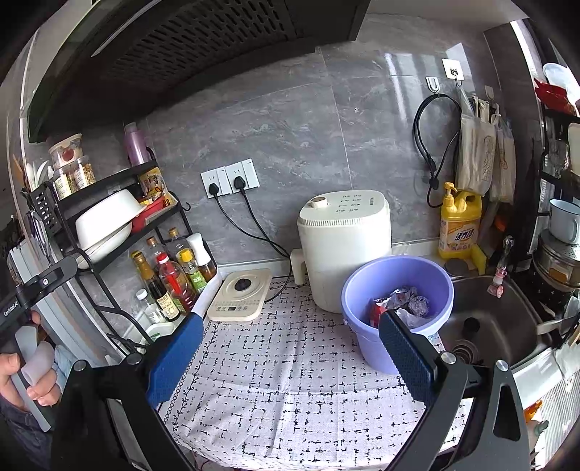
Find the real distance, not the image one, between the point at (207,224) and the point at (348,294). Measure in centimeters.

53.5 cm

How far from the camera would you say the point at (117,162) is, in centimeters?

55.6 cm

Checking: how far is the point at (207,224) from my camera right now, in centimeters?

71.6 cm

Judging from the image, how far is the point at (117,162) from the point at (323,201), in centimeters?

70.1 cm

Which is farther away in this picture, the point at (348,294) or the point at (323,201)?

the point at (323,201)

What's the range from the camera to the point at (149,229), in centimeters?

52.5 cm

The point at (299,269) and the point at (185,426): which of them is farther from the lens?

the point at (299,269)

